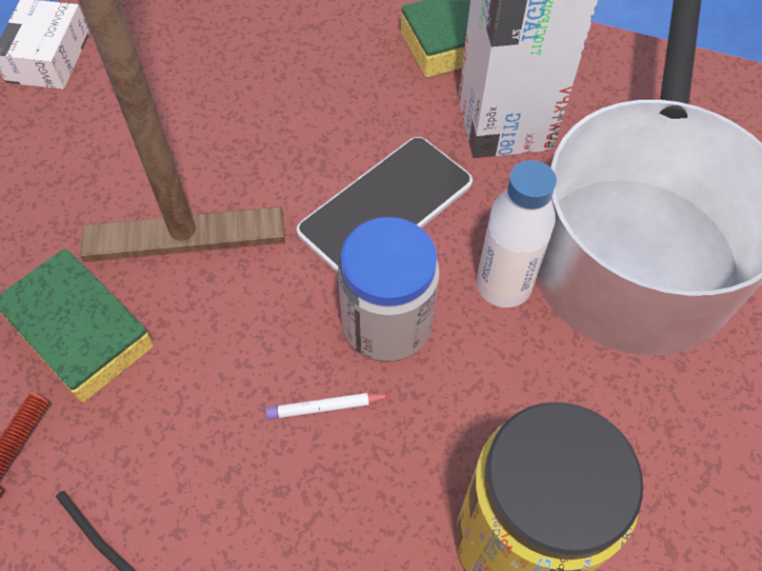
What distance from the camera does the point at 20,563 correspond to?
52.0cm

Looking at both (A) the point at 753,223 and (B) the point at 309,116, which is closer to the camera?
(A) the point at 753,223

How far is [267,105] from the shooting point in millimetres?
724

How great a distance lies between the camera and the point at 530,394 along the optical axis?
0.58 m

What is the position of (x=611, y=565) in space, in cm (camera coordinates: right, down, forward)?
(15.0, 18.3, 52.3)

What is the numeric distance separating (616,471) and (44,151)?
54.4 cm

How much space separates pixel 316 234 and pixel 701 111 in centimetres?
30.7

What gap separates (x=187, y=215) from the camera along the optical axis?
615 mm

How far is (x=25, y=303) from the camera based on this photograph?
586 millimetres

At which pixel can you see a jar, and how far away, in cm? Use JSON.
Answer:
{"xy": [551, 493], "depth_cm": 40.0}

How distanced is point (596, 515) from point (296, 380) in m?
0.26

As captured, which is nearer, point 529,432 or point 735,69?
point 529,432

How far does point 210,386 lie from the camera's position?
1.917 feet

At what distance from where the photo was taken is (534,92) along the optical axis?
63.3 centimetres

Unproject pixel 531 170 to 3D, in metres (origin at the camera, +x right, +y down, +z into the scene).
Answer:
(0.097, -0.074, 0.520)

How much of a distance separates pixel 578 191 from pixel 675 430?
0.699ft

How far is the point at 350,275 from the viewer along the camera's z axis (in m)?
0.52

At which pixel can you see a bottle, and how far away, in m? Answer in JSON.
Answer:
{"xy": [517, 235], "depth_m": 0.538}

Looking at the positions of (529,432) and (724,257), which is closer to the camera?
(529,432)
